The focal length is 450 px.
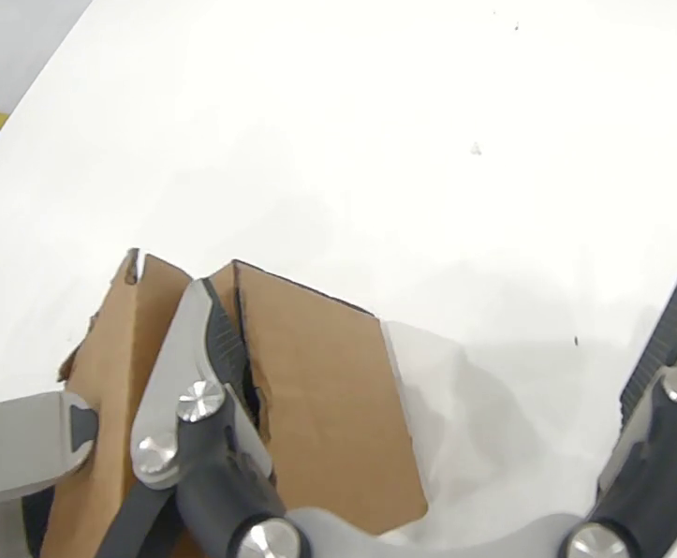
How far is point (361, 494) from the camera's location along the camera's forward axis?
13.9cm

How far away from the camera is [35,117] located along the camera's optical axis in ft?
1.61

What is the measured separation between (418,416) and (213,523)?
0.12 meters

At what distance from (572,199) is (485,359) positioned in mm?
79

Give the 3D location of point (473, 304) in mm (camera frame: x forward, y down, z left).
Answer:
(187, 11, -59)

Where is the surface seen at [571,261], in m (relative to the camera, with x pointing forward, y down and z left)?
(0.172, -0.007, -0.097)

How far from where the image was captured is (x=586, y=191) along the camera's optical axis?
0.586 feet

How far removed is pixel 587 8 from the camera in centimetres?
20.9

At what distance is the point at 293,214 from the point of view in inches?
10.19

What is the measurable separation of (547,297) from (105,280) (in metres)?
0.28

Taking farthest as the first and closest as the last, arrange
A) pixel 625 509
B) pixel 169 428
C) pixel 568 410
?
pixel 568 410 → pixel 169 428 → pixel 625 509

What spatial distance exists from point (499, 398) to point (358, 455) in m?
0.06

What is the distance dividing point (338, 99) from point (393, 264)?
0.12 m

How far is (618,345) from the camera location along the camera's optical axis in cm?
15.3

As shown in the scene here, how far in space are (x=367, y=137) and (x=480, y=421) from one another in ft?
0.54

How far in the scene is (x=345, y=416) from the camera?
0.489 feet

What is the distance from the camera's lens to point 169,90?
37.7 cm

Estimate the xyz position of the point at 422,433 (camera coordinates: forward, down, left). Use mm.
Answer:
(179, 62, -35)

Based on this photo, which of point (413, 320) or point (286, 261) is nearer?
point (413, 320)

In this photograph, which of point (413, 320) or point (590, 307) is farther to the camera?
point (413, 320)

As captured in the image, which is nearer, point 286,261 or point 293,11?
point 286,261

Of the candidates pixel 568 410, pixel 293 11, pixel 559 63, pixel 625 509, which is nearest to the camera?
pixel 625 509

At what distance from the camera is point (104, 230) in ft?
1.13
